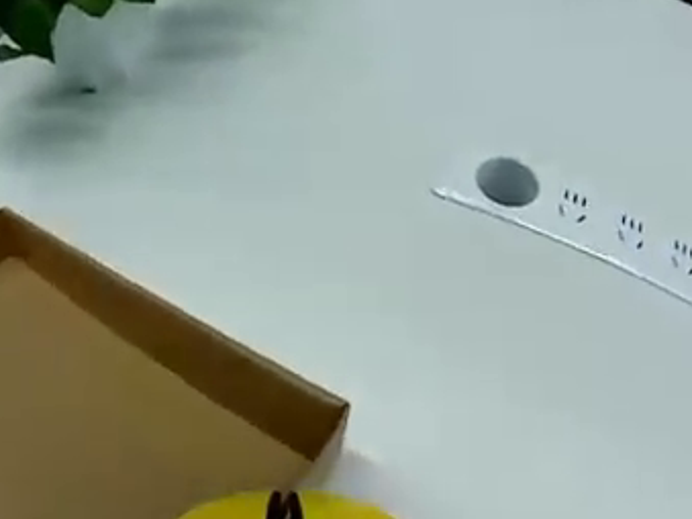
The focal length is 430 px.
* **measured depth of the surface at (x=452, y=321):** 21.3 cm
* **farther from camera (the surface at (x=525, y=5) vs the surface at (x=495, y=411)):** the surface at (x=525, y=5)
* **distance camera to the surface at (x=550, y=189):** 25.2 cm
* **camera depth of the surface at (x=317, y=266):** 24.3 cm
